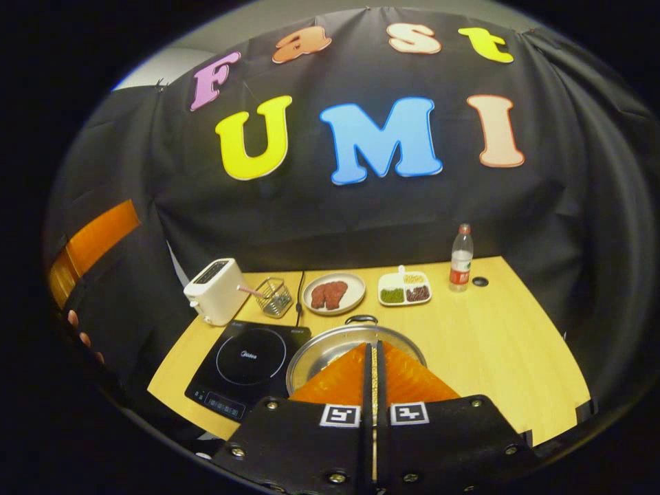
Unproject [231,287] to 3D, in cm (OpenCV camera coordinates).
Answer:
(-34.1, 14.7, 69.2)

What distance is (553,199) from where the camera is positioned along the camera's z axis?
1.523 feet

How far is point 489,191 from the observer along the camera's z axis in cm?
56.1

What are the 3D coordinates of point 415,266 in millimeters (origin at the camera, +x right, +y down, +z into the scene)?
(313, 79, 764)

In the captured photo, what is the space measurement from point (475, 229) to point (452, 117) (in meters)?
0.441

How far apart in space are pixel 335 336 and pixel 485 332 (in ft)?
1.234

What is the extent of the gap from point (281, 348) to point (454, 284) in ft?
1.724

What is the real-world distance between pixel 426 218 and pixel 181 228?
0.978 m

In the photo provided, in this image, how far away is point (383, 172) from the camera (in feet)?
2.067

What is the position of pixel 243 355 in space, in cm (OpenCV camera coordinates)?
(-23.0, 29.7, 46.1)

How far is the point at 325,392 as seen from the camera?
0.082 metres

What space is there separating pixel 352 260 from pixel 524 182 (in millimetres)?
714

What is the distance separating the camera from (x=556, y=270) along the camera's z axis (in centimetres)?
52.3

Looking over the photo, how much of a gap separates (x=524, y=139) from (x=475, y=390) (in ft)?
2.763

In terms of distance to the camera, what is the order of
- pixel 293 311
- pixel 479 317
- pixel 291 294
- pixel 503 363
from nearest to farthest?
1. pixel 503 363
2. pixel 479 317
3. pixel 293 311
4. pixel 291 294

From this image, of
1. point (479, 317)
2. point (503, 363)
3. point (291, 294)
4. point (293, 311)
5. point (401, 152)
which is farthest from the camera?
point (291, 294)

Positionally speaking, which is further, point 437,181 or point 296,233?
point 296,233

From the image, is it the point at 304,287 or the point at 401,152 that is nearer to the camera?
the point at 401,152

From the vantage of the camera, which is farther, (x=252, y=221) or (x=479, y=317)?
(x=252, y=221)

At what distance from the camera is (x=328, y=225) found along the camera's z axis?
76.3cm

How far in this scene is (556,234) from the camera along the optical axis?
498 mm

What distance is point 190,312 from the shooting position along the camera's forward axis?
940 millimetres

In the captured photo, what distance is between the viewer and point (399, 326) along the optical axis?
528mm
